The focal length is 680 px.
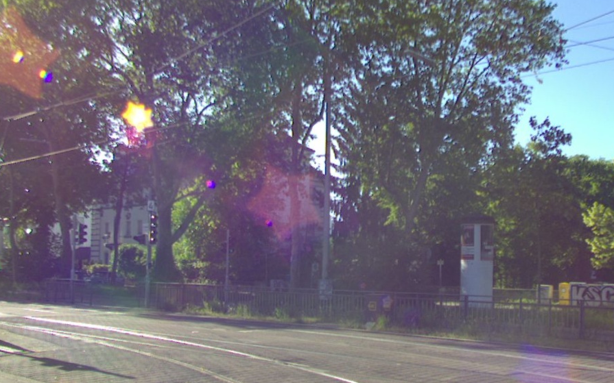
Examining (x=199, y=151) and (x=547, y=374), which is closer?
(x=547, y=374)

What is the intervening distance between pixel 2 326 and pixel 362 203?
50439 mm

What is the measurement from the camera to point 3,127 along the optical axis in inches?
1712

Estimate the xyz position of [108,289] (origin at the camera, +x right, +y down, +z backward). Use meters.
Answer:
(-13.36, 6.43, -46.07)

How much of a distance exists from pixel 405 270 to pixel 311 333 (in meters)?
12.9

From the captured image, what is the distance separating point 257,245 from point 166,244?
21.0m

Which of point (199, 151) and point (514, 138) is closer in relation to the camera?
point (514, 138)

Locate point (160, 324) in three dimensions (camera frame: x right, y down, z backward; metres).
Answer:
(-3.94, 3.50, -18.35)

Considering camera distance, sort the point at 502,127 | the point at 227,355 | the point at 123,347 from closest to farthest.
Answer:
the point at 227,355 < the point at 123,347 < the point at 502,127

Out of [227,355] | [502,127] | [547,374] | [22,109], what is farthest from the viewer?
[22,109]

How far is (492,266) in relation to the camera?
28.3m

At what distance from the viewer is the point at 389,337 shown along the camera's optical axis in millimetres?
15137

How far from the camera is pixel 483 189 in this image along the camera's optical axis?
173 ft

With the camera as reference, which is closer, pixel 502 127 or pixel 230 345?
pixel 230 345

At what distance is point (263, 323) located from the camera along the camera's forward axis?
18588mm

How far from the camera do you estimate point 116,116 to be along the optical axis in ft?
174

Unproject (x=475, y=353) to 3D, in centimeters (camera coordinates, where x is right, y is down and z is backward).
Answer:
(313, 292, -1239)

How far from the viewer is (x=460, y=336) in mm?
14766

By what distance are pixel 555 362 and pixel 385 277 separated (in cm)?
1829

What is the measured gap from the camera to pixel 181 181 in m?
36.0

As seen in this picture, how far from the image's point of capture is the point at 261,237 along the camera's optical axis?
57679 mm

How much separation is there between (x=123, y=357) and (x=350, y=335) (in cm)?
627

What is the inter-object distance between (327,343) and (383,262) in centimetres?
1409
